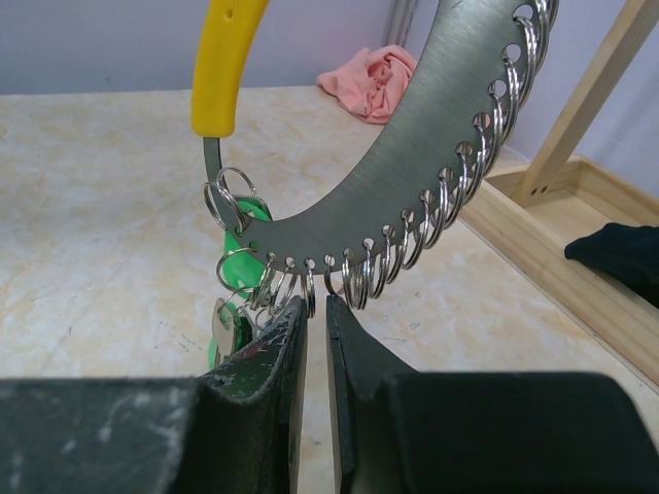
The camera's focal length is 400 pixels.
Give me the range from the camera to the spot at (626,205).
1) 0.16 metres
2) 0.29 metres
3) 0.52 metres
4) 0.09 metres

3

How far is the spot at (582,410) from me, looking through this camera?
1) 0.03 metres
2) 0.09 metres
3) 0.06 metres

1

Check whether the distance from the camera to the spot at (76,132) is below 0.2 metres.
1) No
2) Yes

1

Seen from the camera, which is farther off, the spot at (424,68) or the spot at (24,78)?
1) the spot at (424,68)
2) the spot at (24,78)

2

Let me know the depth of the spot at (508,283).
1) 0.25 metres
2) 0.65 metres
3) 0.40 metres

3

